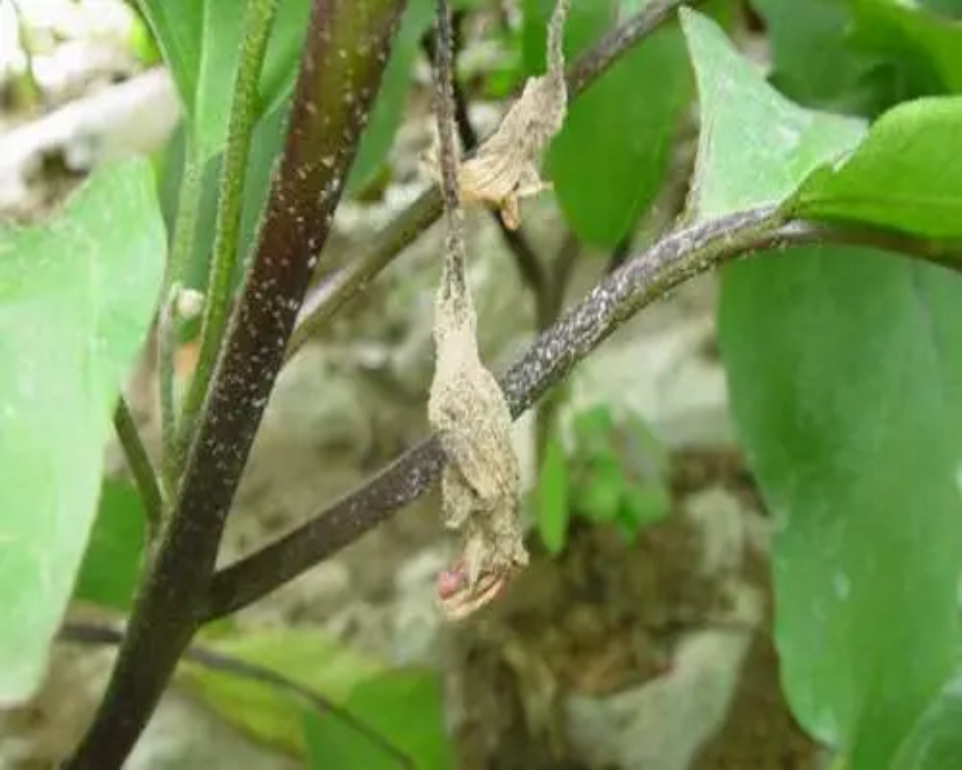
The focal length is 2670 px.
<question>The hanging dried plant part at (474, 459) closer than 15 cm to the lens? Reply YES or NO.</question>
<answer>NO</answer>
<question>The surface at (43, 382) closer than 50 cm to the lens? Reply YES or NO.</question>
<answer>YES</answer>
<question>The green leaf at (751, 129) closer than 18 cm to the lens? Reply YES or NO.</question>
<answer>NO</answer>
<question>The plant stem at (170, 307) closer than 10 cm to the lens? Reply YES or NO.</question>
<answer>NO</answer>
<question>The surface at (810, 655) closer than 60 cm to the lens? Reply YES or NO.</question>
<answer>YES</answer>
